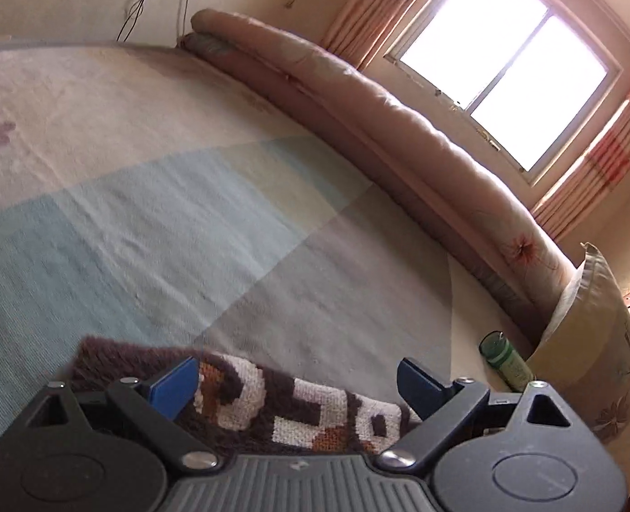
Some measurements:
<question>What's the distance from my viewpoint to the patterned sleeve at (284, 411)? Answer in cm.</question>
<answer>Somewhere near 21.2 centimeters.</answer>
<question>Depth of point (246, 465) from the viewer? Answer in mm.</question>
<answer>Estimated at 62 millimeters.</answer>
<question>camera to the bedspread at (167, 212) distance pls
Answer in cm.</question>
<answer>30.1 centimeters, roughly.</answer>
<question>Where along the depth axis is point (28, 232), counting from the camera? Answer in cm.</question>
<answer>18.9 centimeters, roughly.</answer>
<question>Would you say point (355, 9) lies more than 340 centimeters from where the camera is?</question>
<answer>No</answer>
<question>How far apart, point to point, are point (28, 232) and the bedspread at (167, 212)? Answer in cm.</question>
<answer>That's roughly 13.8 centimeters.</answer>
